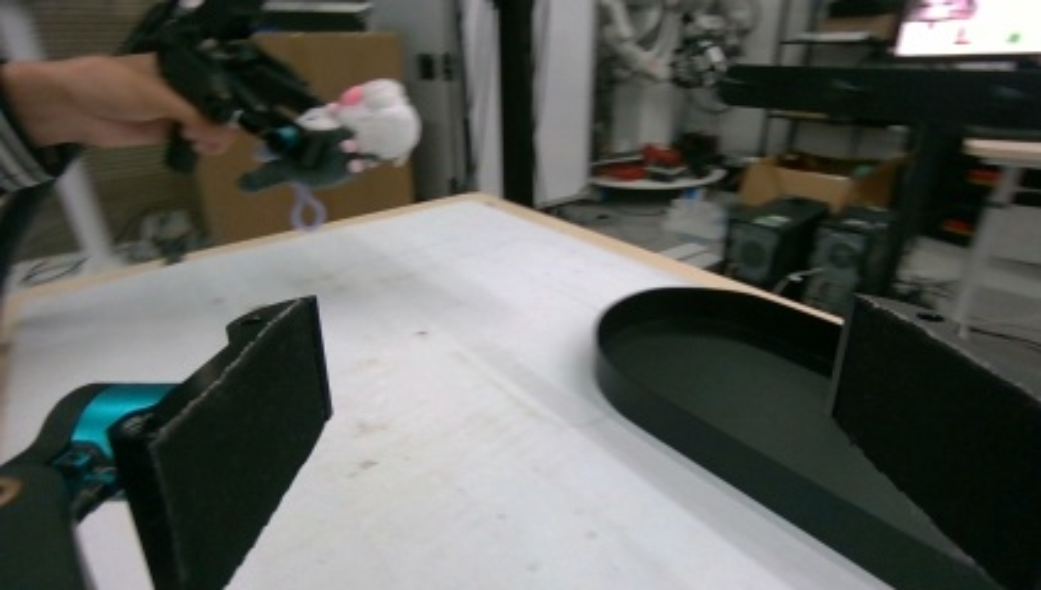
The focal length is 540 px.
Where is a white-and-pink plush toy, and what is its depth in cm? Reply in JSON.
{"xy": [374, 111], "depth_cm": 37.0}
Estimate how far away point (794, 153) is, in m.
2.647
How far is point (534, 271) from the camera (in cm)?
53.3
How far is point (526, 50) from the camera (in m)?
1.400
